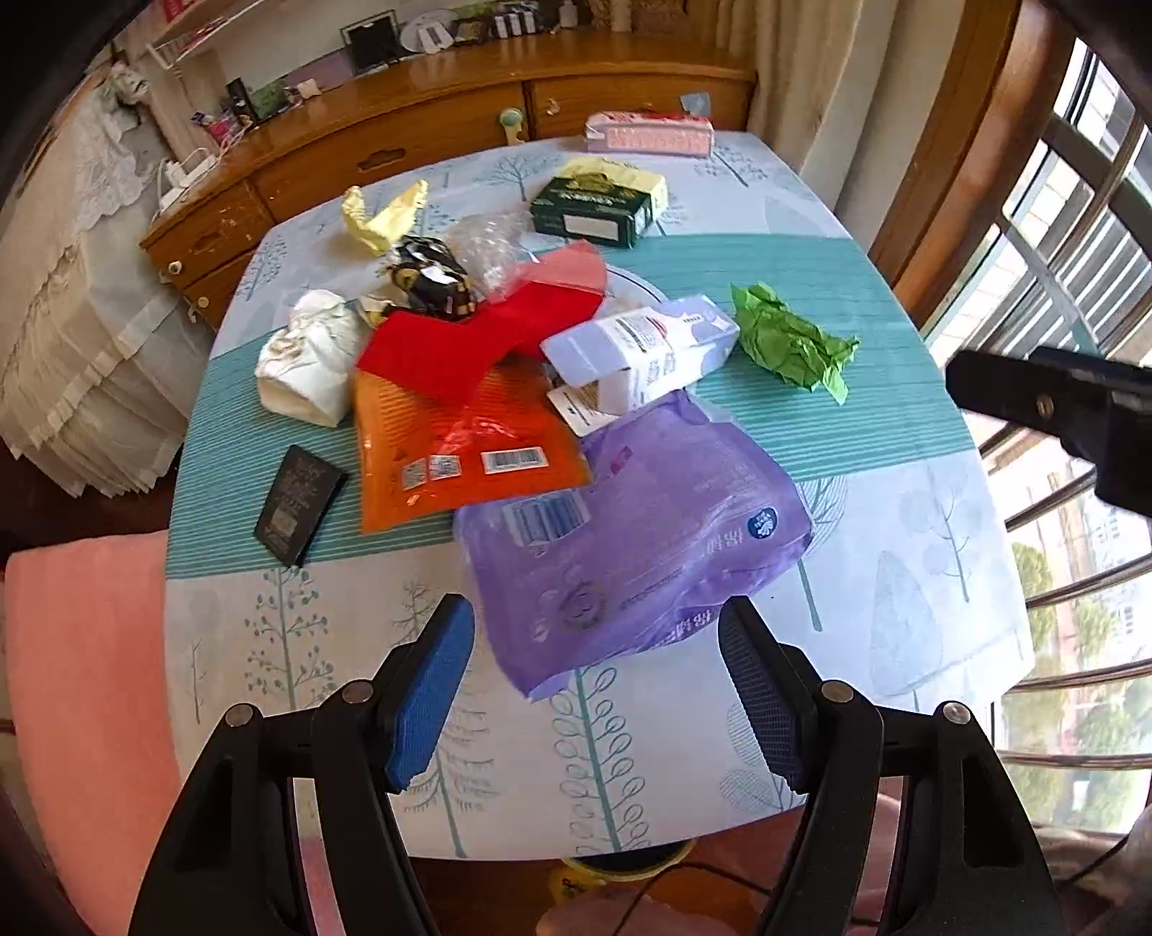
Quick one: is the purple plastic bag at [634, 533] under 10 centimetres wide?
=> yes
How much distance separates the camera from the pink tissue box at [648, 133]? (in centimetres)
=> 35.9
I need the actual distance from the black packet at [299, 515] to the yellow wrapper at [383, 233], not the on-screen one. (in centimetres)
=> 25.1
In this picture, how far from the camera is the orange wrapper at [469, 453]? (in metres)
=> 0.205
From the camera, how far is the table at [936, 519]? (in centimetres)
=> 22.9
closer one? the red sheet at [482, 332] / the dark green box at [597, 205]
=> red sheet
